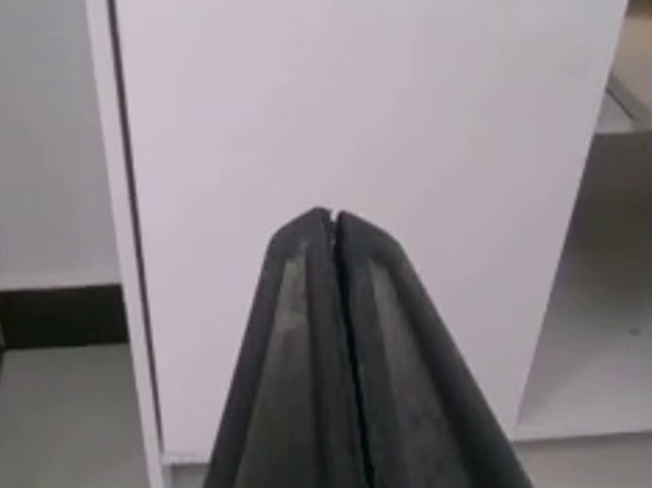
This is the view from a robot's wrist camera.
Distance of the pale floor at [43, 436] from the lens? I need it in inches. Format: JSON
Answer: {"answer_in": 31.8}
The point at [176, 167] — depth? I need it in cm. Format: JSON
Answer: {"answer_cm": 47.8}
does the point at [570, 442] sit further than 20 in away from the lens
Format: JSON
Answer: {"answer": true}
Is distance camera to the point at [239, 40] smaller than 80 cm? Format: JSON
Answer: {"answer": true}
